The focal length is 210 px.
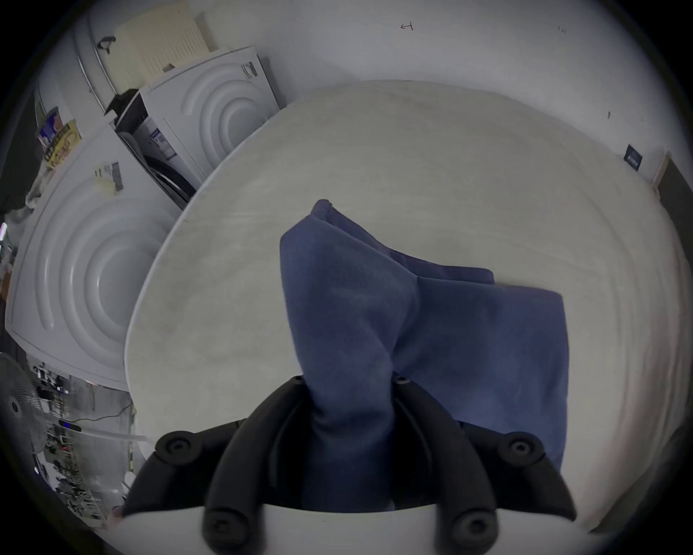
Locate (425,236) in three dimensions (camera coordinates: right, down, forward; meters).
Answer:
(0.077, -0.041, 0.189)

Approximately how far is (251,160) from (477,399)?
1.589 ft

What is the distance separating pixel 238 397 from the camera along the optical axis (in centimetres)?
15.6

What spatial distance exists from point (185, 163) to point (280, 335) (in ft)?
2.001

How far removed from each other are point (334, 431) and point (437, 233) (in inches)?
7.28

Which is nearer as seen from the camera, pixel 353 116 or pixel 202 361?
pixel 202 361

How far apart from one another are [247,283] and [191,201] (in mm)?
302

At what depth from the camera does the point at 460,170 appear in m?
0.221

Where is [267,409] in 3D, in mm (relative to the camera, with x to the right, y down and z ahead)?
(-31, 52, 66)

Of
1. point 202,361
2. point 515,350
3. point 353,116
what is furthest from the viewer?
point 353,116

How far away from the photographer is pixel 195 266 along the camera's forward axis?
24.2 cm

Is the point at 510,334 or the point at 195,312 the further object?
the point at 195,312

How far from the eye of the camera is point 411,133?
27.8 cm

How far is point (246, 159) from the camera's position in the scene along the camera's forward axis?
34.9cm

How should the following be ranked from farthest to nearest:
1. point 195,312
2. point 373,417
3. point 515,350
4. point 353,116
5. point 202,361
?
point 353,116
point 195,312
point 202,361
point 515,350
point 373,417

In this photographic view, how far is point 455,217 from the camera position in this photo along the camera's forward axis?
192 millimetres

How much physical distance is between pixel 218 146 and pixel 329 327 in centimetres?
73.9

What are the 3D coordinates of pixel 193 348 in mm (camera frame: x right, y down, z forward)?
(-178, 82, 187)

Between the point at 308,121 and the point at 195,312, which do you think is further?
the point at 308,121

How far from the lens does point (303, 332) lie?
3.22 inches

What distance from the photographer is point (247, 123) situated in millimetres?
573

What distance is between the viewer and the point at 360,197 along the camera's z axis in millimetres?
228

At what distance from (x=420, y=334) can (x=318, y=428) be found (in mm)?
95
